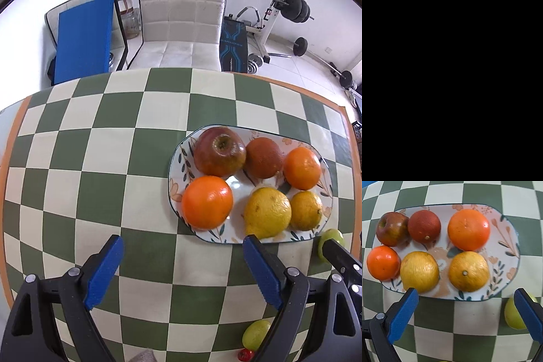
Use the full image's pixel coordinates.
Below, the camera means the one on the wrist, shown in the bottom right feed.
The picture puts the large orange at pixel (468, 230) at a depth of 6.5 in.
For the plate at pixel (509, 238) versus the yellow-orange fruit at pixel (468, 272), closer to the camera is the yellow-orange fruit.
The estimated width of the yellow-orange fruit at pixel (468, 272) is 2.1 in.
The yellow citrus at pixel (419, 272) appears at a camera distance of 6.5 in.
